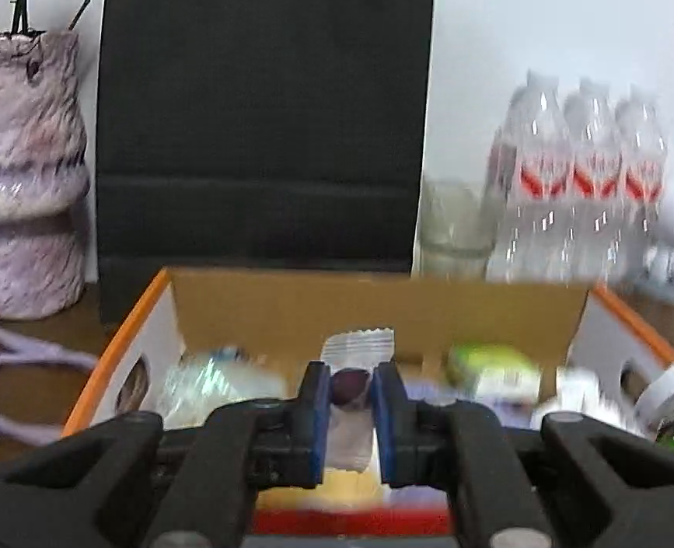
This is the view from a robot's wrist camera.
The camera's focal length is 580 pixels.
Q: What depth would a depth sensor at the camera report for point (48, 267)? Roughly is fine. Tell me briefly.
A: Depth: 46 cm.
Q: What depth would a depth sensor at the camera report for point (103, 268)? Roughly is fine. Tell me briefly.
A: Depth: 44 cm.
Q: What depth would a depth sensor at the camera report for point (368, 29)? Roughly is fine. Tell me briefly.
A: Depth: 41 cm.
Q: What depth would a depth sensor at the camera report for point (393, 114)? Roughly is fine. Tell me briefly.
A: Depth: 43 cm.
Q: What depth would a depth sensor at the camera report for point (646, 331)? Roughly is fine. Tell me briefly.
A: Depth: 35 cm.
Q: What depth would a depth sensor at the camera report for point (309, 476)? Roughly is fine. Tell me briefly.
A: Depth: 10 cm.
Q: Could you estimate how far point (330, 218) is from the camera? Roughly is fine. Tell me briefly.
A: Looks like 46 cm.
